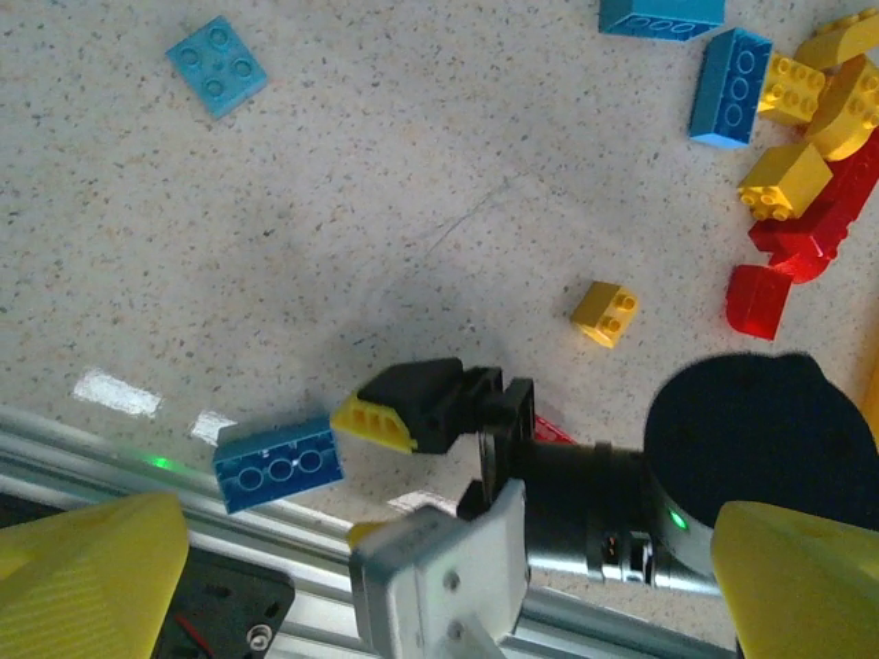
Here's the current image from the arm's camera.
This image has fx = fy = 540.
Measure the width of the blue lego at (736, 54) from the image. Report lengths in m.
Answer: 0.038 m
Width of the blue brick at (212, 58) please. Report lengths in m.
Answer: 0.031 m
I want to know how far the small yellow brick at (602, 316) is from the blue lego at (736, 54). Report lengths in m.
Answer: 0.183 m
